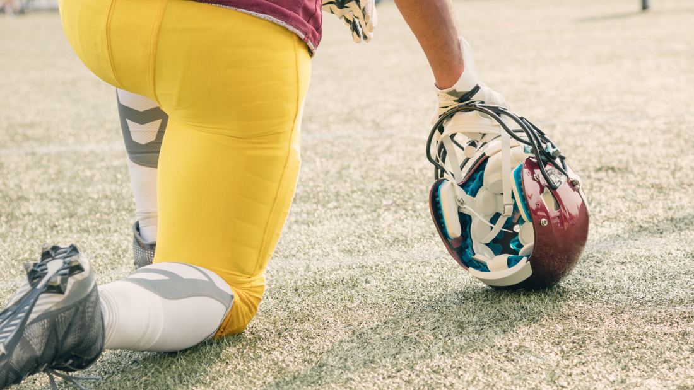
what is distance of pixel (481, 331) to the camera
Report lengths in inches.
59 in
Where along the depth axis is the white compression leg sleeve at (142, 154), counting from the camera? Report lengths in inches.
65 in
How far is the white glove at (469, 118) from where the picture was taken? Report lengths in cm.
159 cm
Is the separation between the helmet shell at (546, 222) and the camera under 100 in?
Yes
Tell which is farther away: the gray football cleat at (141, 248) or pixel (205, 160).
The gray football cleat at (141, 248)
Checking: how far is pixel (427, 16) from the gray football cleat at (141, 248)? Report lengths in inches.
26 in
